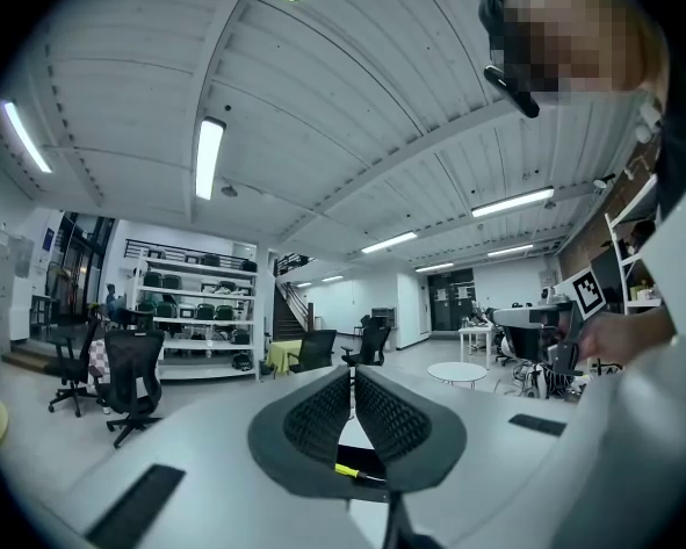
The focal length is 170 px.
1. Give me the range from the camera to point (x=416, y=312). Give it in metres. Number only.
5.452
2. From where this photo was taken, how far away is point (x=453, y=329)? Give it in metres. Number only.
5.111
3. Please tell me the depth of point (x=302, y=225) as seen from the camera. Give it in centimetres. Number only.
321.3
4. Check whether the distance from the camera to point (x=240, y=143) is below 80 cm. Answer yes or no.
no
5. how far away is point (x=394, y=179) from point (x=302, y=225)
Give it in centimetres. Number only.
182.8
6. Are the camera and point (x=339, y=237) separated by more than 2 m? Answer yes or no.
yes
